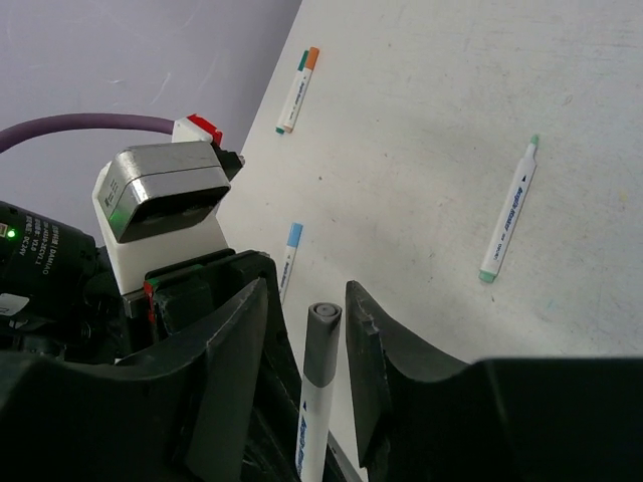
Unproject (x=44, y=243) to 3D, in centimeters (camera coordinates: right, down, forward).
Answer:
(-14.0, -0.2, 19.7)

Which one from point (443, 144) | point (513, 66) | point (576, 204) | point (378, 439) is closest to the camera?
point (378, 439)

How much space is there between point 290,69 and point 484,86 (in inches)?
14.14

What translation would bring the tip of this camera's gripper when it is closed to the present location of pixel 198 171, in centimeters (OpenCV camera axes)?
(-4.3, -4.7, 0.9)

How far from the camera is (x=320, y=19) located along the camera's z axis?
568 mm

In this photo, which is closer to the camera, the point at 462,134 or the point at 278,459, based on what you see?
the point at 278,459

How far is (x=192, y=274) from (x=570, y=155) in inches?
10.19

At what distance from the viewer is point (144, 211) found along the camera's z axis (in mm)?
148

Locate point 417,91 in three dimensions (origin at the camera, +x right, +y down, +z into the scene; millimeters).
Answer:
(96, -155, 393)

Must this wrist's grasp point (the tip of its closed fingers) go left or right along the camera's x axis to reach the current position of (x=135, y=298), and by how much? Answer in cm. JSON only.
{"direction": "left", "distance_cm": 7.5}

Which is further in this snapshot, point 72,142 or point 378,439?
point 72,142

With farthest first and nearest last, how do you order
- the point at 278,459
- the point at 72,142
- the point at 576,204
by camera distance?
the point at 72,142, the point at 576,204, the point at 278,459

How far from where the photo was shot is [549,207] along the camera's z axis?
0.895ft

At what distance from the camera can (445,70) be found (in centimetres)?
36.9

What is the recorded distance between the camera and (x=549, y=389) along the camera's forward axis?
3.3cm

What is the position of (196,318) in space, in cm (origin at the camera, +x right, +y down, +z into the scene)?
(-5.4, 3.1, 16.9)

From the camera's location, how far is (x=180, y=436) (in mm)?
62

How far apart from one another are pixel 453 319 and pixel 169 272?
223 mm

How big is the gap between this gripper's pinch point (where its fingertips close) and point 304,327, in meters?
0.314

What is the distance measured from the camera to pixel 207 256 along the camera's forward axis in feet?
0.647

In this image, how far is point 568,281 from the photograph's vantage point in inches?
10.00

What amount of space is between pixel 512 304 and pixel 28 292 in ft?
0.967

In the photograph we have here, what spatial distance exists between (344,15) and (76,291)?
1.596ft

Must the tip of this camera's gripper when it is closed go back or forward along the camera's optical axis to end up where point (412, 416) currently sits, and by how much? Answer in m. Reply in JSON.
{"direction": "back", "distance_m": 0.098}

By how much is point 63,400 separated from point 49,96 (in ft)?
2.219

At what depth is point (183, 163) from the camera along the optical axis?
15.5 cm
